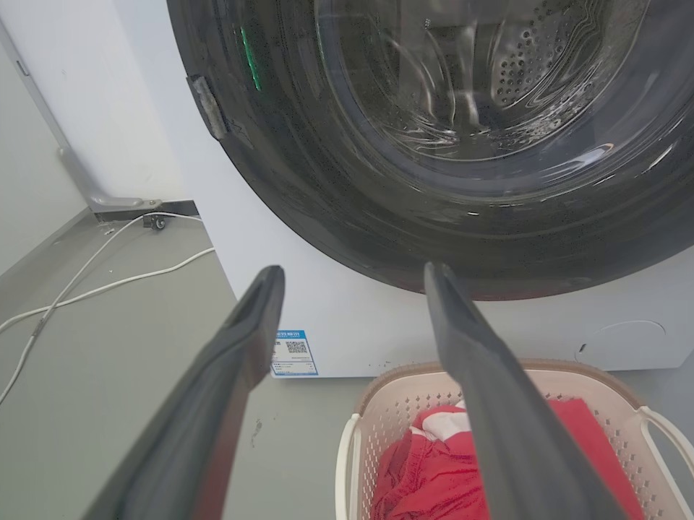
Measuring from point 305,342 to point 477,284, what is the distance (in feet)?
0.85

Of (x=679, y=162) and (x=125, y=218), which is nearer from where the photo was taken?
(x=679, y=162)

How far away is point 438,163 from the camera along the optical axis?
1.151ft

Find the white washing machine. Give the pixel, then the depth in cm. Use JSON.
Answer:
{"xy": [374, 331], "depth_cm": 47.1}

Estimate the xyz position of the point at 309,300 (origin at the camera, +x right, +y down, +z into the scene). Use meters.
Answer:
(-0.046, 0.050, 0.445)

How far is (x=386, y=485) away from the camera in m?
0.40

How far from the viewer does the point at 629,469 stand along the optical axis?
13.21 inches

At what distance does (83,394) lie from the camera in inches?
25.44

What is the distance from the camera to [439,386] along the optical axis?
0.42 meters

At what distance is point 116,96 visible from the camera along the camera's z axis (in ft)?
2.95

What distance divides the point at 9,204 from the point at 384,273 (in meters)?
0.99

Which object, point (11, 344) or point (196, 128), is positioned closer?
point (196, 128)

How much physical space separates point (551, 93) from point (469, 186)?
0.11m

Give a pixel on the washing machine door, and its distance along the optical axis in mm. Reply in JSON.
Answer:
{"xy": [359, 188], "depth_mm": 316}

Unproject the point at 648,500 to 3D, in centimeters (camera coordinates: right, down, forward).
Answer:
(28.3, 22.8, 30.7)

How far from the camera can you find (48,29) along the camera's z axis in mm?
811

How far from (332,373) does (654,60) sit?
0.52m

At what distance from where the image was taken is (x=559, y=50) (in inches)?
11.37

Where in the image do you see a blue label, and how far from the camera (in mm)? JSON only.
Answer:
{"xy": [294, 352], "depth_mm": 517}
